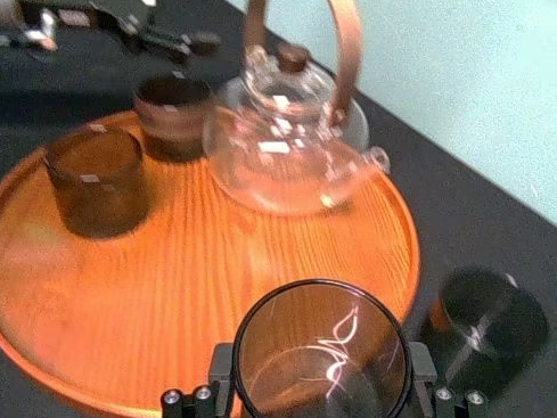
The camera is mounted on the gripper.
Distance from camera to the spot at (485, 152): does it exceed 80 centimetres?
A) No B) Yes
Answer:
A
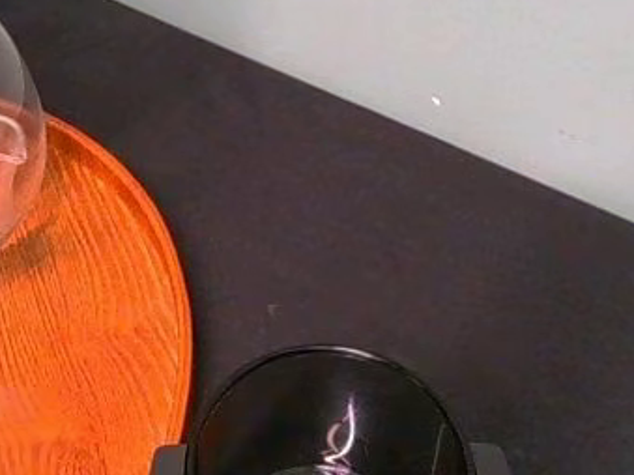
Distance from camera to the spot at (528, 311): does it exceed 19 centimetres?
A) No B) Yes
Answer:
B
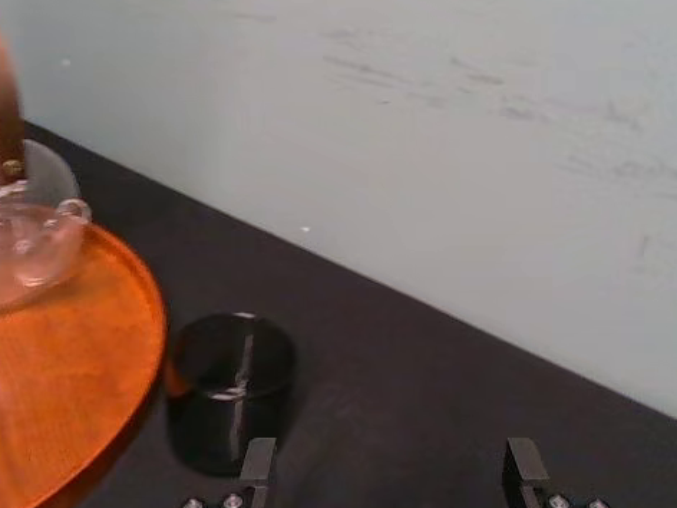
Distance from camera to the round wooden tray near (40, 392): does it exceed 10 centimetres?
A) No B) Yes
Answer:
B
